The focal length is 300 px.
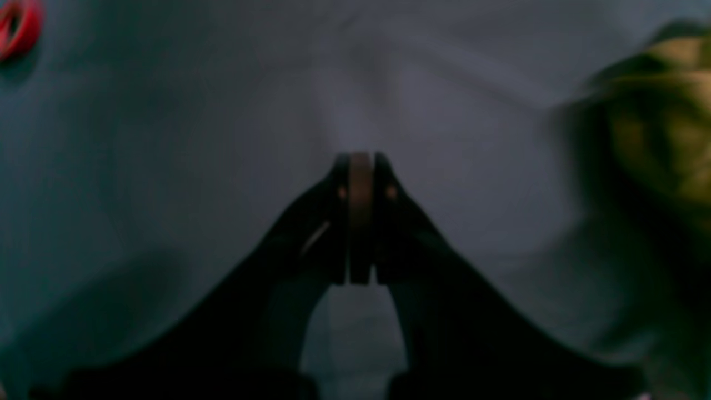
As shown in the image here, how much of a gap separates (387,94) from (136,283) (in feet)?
0.69

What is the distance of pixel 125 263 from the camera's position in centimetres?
20.3

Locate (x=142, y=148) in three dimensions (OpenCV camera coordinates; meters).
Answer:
(-0.146, -0.037, 0.200)

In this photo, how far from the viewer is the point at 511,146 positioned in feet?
0.66

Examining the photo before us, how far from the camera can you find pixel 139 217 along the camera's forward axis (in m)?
0.20

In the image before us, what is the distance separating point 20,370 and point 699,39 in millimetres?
513

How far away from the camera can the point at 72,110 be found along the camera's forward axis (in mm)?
199

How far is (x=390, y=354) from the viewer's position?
0.677 ft

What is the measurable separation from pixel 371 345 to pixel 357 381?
2.8 centimetres

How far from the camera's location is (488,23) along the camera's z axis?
19.9cm

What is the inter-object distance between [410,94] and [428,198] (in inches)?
2.77

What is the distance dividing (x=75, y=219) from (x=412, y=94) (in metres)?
0.24

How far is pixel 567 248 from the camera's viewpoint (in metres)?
0.20

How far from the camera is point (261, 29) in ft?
0.65

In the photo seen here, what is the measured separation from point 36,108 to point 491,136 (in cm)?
30.6

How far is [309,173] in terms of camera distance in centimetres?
20.1

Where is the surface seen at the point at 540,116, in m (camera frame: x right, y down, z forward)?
(0.120, -0.058, 0.201)

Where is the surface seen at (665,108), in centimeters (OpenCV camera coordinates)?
(18.0, -5.7, 17.6)
